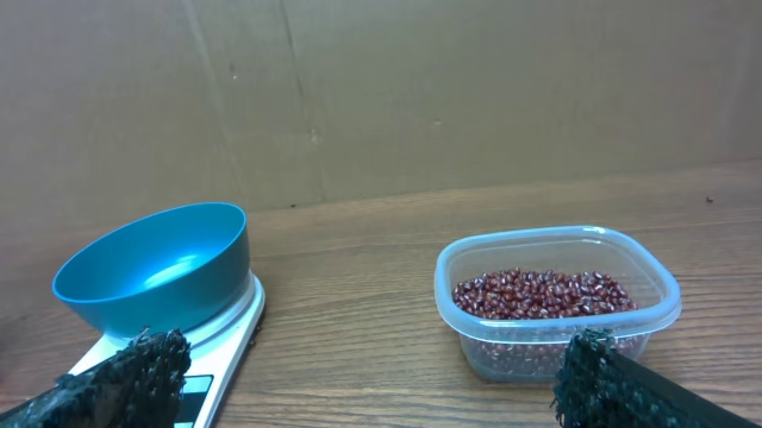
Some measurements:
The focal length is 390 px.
Distance from the fingertips to the blue bowl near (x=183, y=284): 26.3 centimeters.
The remaining forward travel before the fingers are even with the white scale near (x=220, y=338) is 19.5 centimeters.
To be in line with the white scale, the fingertips should slide 14.3 centimeters left.
